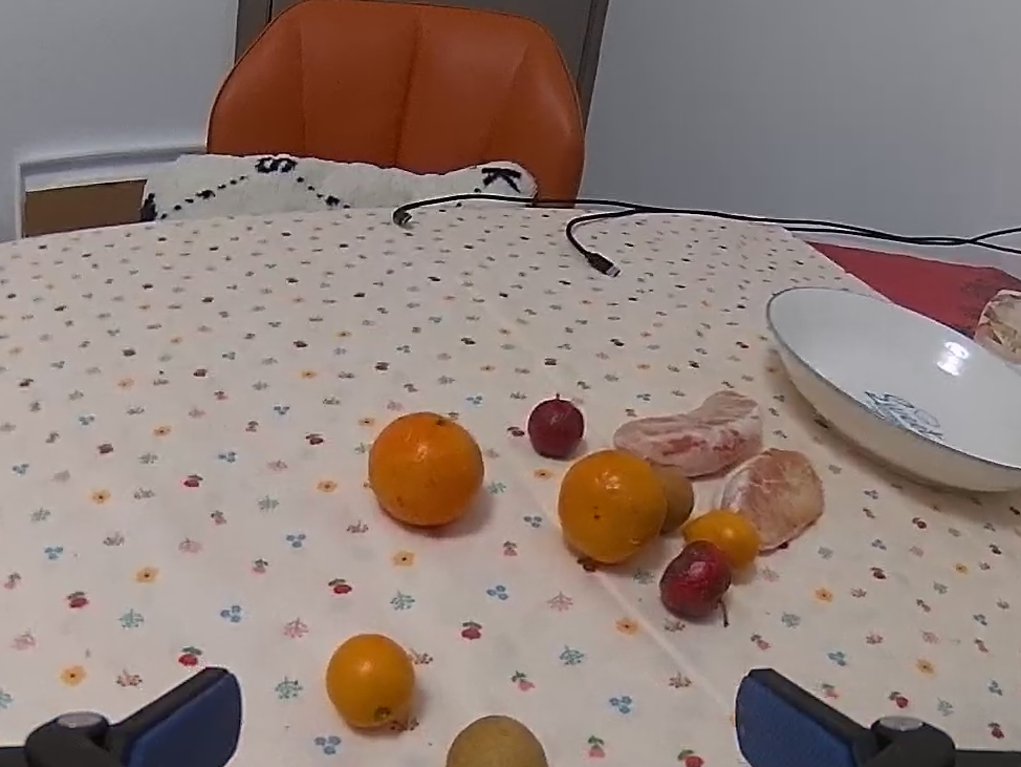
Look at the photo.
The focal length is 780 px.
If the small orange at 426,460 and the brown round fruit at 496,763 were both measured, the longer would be the small orange.
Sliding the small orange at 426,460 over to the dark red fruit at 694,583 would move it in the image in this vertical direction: down.
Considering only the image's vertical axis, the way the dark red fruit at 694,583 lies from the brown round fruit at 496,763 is up.
